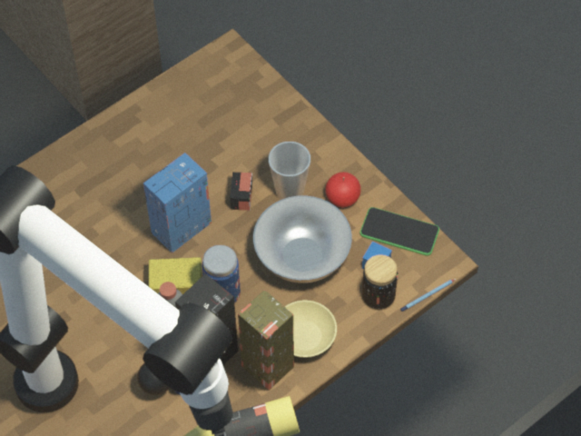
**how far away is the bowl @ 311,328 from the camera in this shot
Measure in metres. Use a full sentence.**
In camera coordinates, the bowl @ 311,328 has a depth of 2.75 m.

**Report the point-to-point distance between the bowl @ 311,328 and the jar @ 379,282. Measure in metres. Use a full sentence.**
The Euclidean distance from the bowl @ 311,328 to the jar @ 379,282 measures 0.16 m.

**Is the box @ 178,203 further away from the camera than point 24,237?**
Yes

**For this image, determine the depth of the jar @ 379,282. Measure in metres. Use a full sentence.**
In camera coordinates, the jar @ 379,282 has a depth of 2.69 m.

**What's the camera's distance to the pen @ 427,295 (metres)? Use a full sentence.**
The pen @ 427,295 is at a depth of 2.78 m.

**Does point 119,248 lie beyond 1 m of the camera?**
Yes

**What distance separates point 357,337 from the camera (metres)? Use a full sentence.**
Along the camera's viewing axis, point 357,337 is 2.74 m out.

